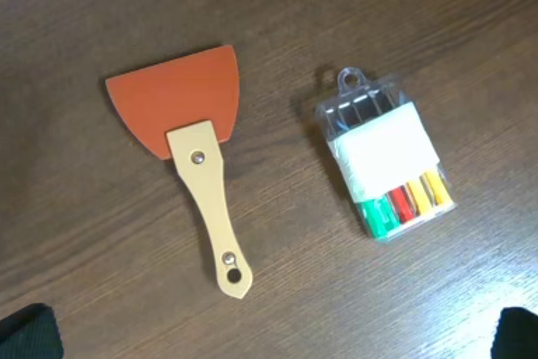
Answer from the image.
Query: What's the approach-axis offset to the scraper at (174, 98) from the fingertips? Answer in cm.
Result: 25.7
Query: Find the left/right offset of the scraper relative to the tips of the gripper. Answer in cm. Count right as positive.
Result: -7.5
